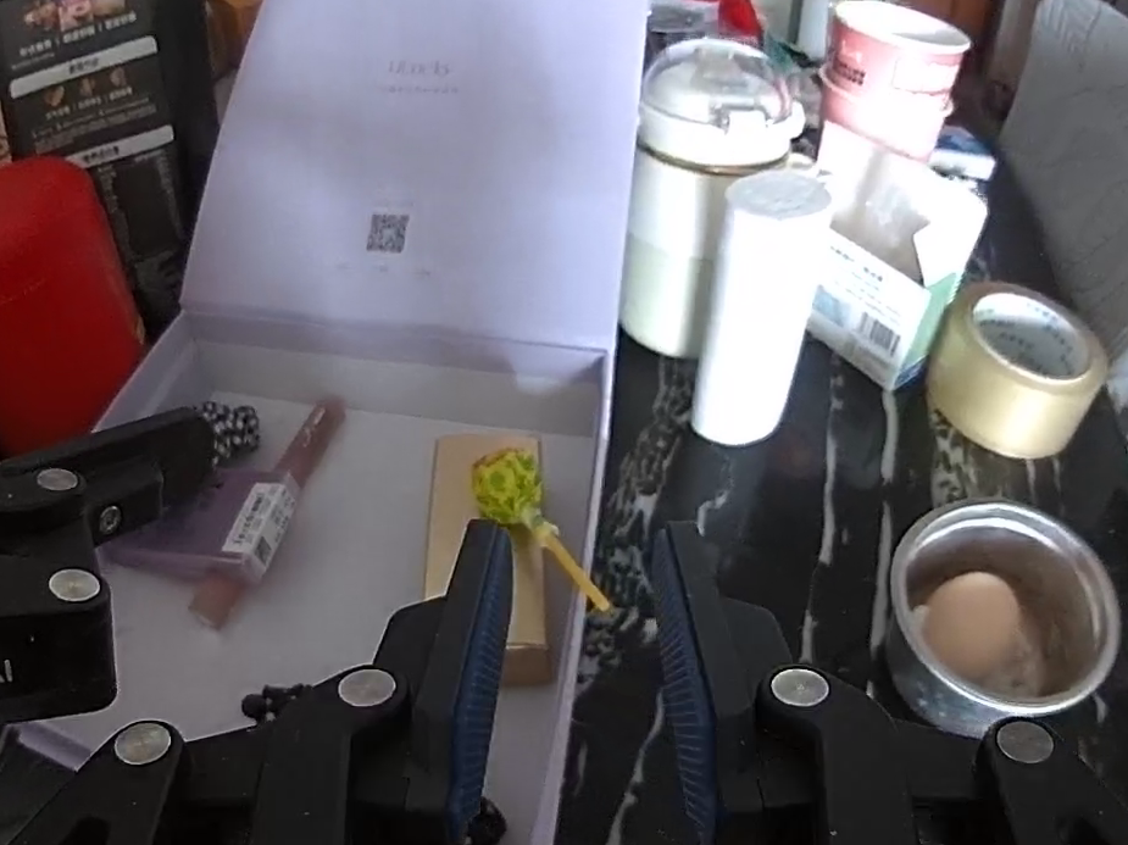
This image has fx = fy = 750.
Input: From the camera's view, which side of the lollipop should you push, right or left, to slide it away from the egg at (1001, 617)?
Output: right
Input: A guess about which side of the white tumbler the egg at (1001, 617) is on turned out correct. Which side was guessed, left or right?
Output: right
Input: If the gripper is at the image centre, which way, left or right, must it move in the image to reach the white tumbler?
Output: right
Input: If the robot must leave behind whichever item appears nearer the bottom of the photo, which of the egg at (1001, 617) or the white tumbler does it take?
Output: the white tumbler
